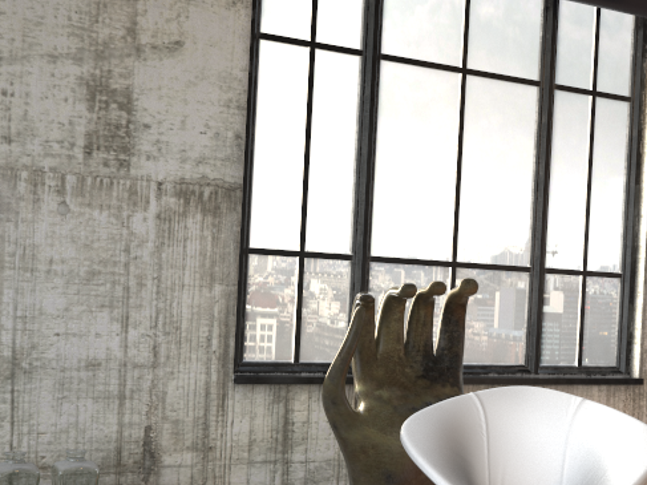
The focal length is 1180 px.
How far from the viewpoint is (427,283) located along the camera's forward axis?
20.3ft

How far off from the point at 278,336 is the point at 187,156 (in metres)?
0.99

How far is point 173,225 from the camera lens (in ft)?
18.0

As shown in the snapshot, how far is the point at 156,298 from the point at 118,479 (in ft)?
2.71

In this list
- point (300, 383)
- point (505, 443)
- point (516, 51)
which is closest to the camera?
point (505, 443)

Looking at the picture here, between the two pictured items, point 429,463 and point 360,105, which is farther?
point 360,105

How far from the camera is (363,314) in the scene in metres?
5.20

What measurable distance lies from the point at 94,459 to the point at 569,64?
3360 mm

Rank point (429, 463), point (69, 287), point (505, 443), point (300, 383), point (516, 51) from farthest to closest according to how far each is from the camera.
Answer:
point (516, 51), point (300, 383), point (69, 287), point (505, 443), point (429, 463)

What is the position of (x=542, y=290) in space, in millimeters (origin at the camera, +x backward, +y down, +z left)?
(-6517, 266, -1226)

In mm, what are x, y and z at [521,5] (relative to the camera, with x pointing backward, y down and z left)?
(-6480, -1304, -1091)

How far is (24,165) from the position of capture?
5220mm

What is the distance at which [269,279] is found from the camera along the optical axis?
582 cm

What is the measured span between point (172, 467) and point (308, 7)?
232 cm

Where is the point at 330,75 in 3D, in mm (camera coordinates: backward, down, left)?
(-5969, -834, -38)

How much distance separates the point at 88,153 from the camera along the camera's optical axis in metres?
5.34

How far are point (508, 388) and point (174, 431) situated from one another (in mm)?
1571

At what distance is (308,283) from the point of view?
5.91 m

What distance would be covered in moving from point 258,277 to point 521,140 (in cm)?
173

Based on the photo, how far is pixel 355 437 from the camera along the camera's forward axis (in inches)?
206

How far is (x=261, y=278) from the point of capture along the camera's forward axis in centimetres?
579

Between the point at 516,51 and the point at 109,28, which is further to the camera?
the point at 516,51

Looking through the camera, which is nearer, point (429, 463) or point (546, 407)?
point (429, 463)
